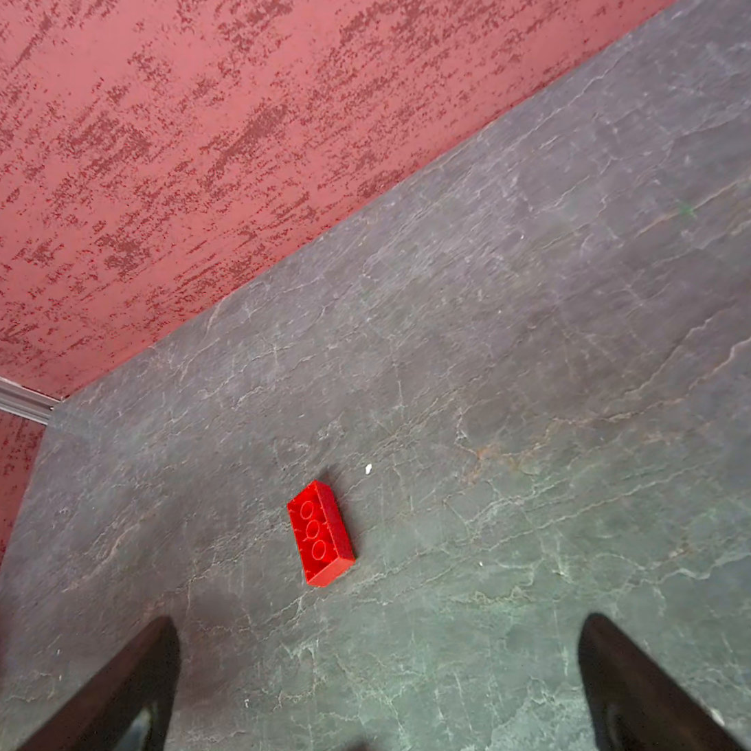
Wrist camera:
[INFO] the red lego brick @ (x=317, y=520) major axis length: 69 mm
